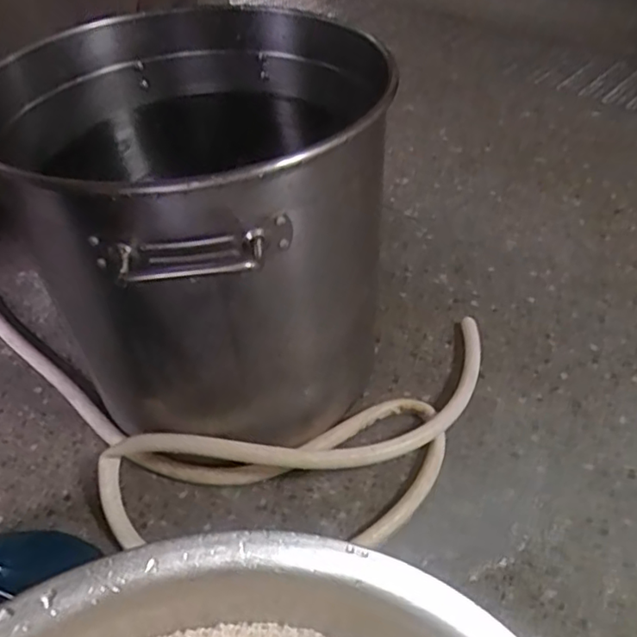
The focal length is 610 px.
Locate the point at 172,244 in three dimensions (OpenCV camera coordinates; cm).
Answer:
(-11.9, -6.0, 50.7)

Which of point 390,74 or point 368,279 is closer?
point 390,74

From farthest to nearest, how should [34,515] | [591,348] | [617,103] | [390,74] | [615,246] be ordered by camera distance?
1. [617,103]
2. [615,246]
3. [591,348]
4. [34,515]
5. [390,74]

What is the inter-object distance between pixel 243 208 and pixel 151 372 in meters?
0.22

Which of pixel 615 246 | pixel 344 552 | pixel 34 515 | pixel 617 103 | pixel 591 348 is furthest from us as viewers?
pixel 617 103

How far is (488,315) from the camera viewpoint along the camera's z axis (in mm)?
937

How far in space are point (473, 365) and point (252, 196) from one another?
44.7cm

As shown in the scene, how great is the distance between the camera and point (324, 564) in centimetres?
41.1

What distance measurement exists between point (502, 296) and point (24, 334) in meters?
0.74

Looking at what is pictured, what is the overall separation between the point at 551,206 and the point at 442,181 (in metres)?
0.21

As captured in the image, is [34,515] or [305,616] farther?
[34,515]

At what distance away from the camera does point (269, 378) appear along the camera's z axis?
0.66 meters

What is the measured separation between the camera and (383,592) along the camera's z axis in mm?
417

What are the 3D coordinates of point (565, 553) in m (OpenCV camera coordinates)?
(0.266, 0.254, 0.647)

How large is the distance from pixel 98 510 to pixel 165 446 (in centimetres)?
11.9

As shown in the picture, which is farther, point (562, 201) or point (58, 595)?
point (562, 201)

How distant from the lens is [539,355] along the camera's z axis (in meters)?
0.86

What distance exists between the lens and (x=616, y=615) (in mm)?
601

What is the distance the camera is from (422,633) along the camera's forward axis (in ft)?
1.38

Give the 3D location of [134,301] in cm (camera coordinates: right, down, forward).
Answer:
(-16.2, -1.5, 54.7)

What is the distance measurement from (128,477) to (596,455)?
0.57 meters

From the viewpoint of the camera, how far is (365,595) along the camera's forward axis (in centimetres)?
41.7

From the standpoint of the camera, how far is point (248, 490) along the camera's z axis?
28.70 inches
